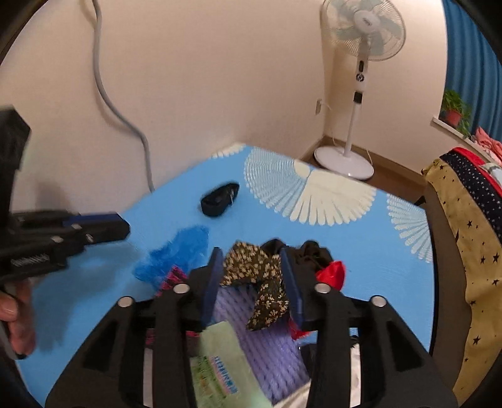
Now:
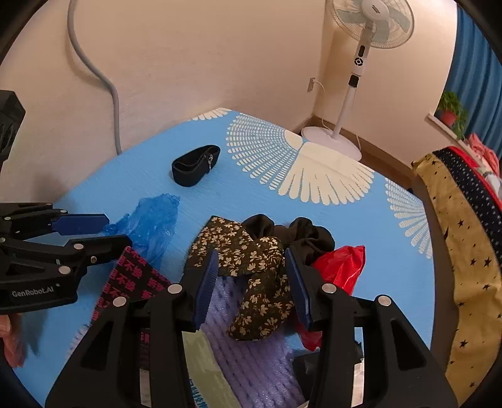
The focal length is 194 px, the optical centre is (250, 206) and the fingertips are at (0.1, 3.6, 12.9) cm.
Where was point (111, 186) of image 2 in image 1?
[150, 218]
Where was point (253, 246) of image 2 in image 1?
[267, 261]
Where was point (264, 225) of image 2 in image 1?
[277, 247]
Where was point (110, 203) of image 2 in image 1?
[151, 232]
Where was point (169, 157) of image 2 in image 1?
[196, 192]
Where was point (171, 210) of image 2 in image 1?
[203, 237]
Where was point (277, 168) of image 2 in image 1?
[288, 197]
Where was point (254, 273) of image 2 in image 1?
[266, 279]
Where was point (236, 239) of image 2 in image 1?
[255, 258]
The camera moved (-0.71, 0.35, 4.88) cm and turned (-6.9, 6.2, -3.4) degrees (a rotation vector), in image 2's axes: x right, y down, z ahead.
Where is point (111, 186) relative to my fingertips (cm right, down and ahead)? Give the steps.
Match in image 1: (150, 218)
Lens distortion: too large to triangulate
Estimated depth ≈ 18.9 cm
Right of the camera ≈ -16.9 cm
Down from the camera ≈ -2.4 cm
Offset = (right, down, depth) − fingertips = (-16.9, -2.4, 18.9) − (0.1, 3.6, 12.9) = (-17.0, -6.0, 6.0) cm
Between the fingers? no
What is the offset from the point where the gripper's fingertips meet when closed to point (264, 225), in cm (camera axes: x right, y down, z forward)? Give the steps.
Match in image 1: (277, 247)
Lens distortion: small
With the camera's turn undone = (277, 247) rotated by (6.9, -6.2, 3.4) degrees = (254, 224)
Disparity in x = 254 − 264 = -10 px
Pixels from centre = 254 − 250 = 4 px
Depth = (focal length × move right − pixels from centre × move ahead) ÷ disparity = (194 × (-0.71) − 4 × 4.88) ÷ (-10) = (-137.74 − 19.52) ÷ (-10) = -157.26 ÷ (-10) = 15.7 cm
Right of the camera = (x − centre x) × depth ÷ focal length = (264 − 250) × 15.7 ÷ 194 = 1.1 cm
Down from the camera = (y − centre y) × depth ÷ focal length = (225 − 206) × 15.7 ÷ 194 = 1.5 cm
Offset = (right, down, depth) − fingertips = (1.1, 1.5, 15.7) − (0.1, 3.6, 12.9) = (1.0, -2.1, 2.8) cm
Between the fingers? no
